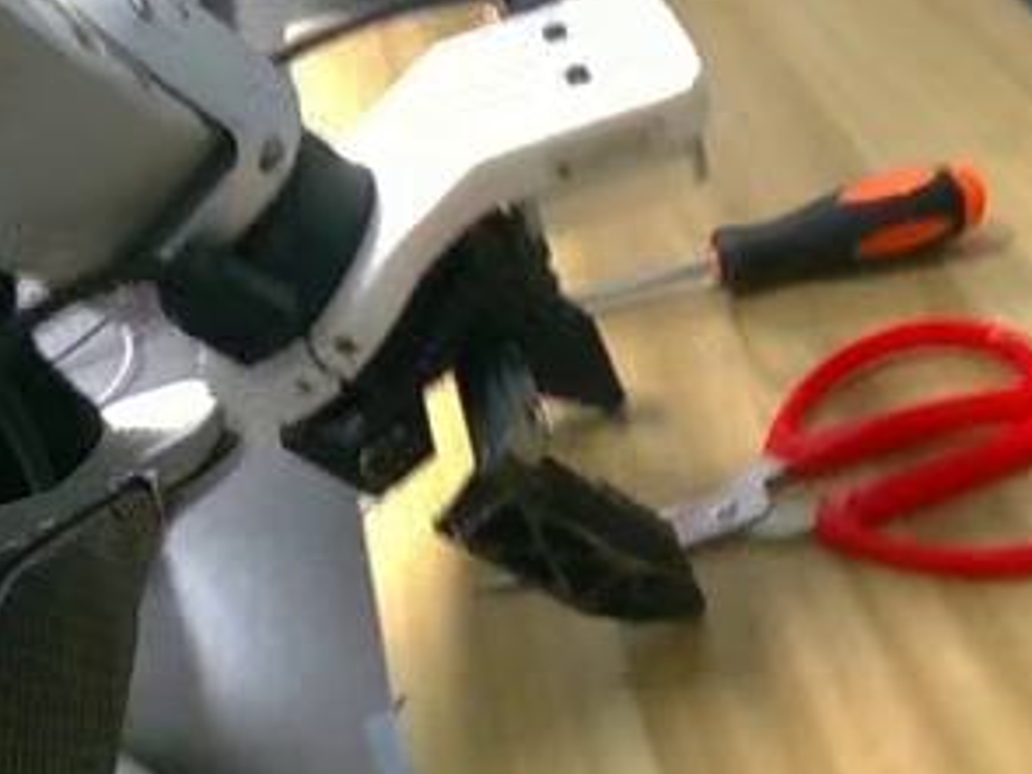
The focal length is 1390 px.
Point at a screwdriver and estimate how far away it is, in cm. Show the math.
Location: (893, 215)
Endpoints: (611, 307), (983, 186)
Apparent span = √((983 − 611)² + (307 − 186)²) = 391 px
Real span ≈ 12.2 cm
Distance = focal length × real span ÷ apparent span = 1390 × 12.2 ÷ 391 = 43.4 cm
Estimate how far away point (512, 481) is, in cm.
29.5
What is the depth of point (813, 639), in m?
0.326
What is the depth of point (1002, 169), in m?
0.461
